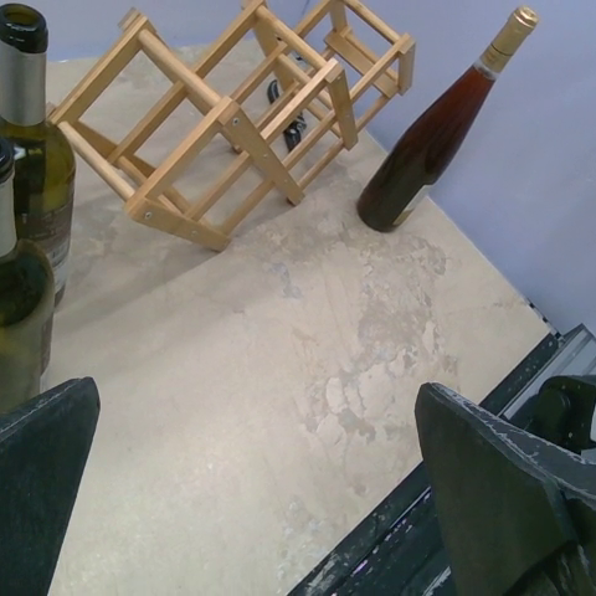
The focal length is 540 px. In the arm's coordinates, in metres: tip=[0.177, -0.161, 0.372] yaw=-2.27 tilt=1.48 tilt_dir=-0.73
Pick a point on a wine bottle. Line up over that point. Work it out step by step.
Wine bottle: at (44, 179)
Where the gripper would land: (108, 586)
Error right in the picture ≈ -0.111 m
Error up in the picture ≈ 0.230 m
Picture right, in the arm's axes = (cos(yaw), sin(yaw)) = (cos(-2.27), sin(-2.27)) = (-0.644, -0.765)
Picture up, in the arm's axes = (-sin(yaw), cos(yaw)) = (0.765, -0.644)
Move = error right × picture right + error up × picture up = -0.111 × (-0.644, -0.765) + 0.230 × (0.765, -0.644) = (0.247, -0.063) m
New position = tip + move = (0.177, -0.161) + (0.247, -0.063) = (0.424, -0.224) m
Distance to move = √(0.247² + (-0.063)²) = 0.255 m
Lined up already (within 0.02 m)? 0.255 ≥ 0.02, so no
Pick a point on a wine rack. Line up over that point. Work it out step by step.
Wine rack: at (317, 83)
Where the gripper would land: (108, 586)
Error right in the picture ≈ 0.093 m
Error up in the picture ≈ 0.411 m
Picture right, in the arm's axes = (cos(yaw), sin(yaw)) = (cos(-2.27), sin(-2.27)) = (-0.644, -0.765)
Picture up, in the arm's axes = (-sin(yaw), cos(yaw)) = (0.765, -0.644)
Move = error right × picture right + error up × picture up = 0.093 × (-0.644, -0.765) + 0.411 × (0.765, -0.644) = (0.255, -0.336) m
New position = tip + move = (0.177, -0.161) + (0.255, -0.336) = (0.432, -0.497) m
Distance to move = √(0.255² + (-0.336)²) = 0.422 m
Lined up already (within 0.02 m)? 0.422 ≥ 0.02, so no
